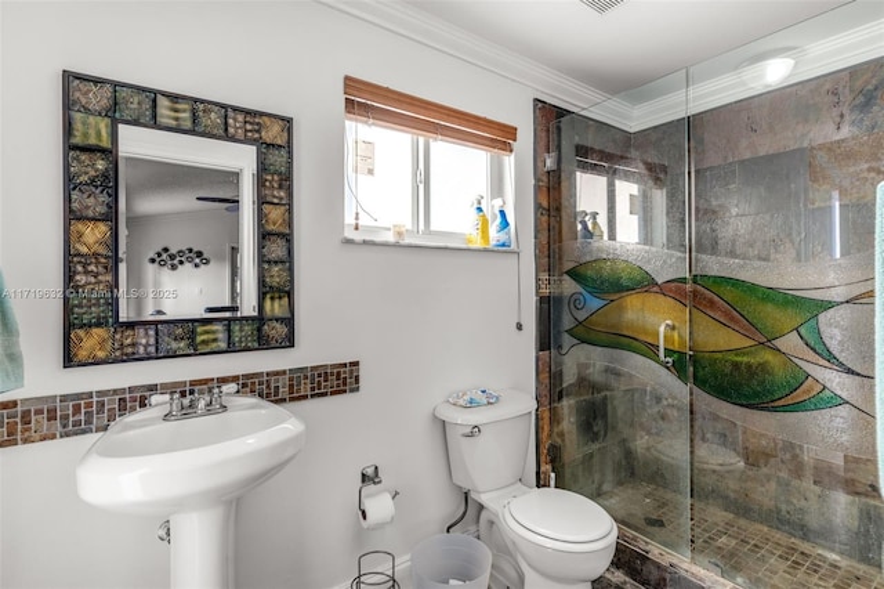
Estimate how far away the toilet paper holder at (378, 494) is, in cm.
167.2
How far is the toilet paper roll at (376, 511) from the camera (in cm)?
158.7
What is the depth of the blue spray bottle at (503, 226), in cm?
214.1
